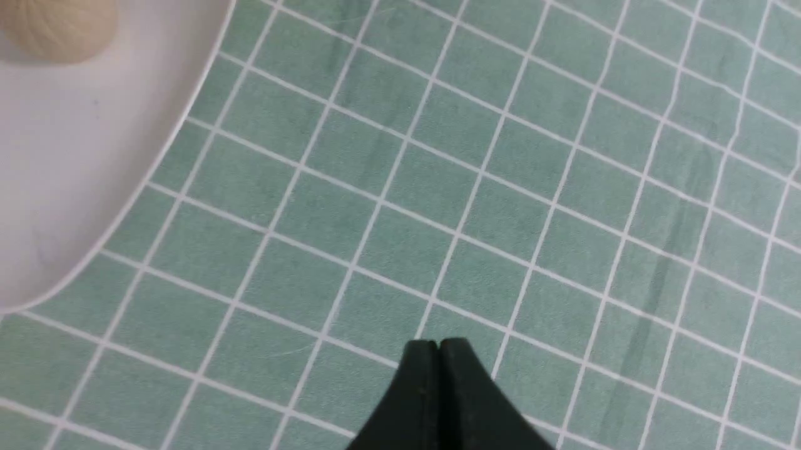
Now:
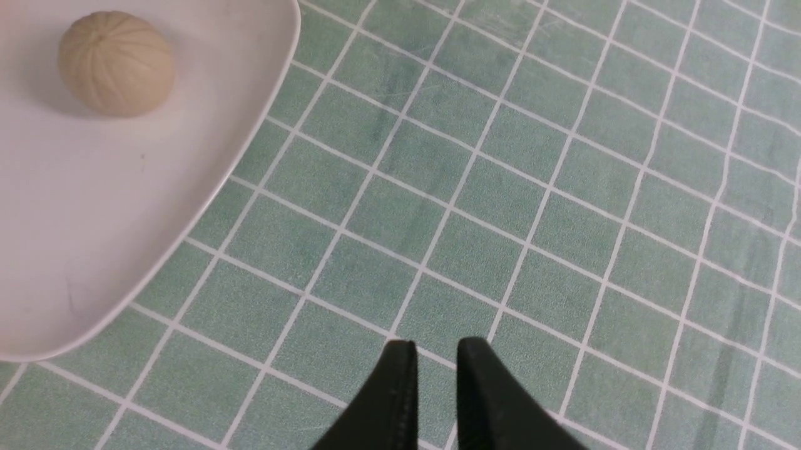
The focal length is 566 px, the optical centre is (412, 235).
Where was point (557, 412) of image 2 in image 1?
[506, 326]
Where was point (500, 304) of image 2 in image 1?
[456, 231]
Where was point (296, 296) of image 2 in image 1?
[260, 234]
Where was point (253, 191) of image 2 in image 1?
[209, 131]
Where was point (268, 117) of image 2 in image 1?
[219, 53]
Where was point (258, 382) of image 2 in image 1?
[228, 316]
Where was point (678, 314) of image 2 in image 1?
[621, 230]
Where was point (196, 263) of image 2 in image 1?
[159, 207]
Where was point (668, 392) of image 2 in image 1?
[608, 303]
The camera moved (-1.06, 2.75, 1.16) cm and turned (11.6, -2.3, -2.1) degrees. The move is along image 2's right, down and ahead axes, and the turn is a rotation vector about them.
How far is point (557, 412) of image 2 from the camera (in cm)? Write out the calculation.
Same point in image 1: (506, 326)
Lens distortion: small
Corrected for the turn = (506, 326) rotated by (-11.6, 2.3, 2.1) degrees = (530, 455)
Disparity in y = 455 - 412 = 43 px
Pixels from centre = 455 - 235 = 220 px
Depth = (focal length * move down - pixels from centre * move ahead) / disparity = (566 * 2.75 - 220 * 1.16) / 43 = (1556.5 - 255.2) / 43 = 1301.3 / 43 = 30.3 cm
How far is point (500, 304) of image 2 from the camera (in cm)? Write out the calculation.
Same point in image 1: (456, 231)
Lens distortion: small
Corrected for the turn = (456, 231) rotated by (-11.6, 2.3, 2.1) degrees = (478, 349)
Disparity in y = 349 - 304 = 45 px
Pixels from centre = 349 - 235 = 114 px
Depth = (focal length * move down - pixels from centre * move ahead) / disparity = (566 * 2.75 - 114 * 1.16) / 45 = (1556.5 - 132.24) / 45 = 1424.26 / 45 = 31.7 cm
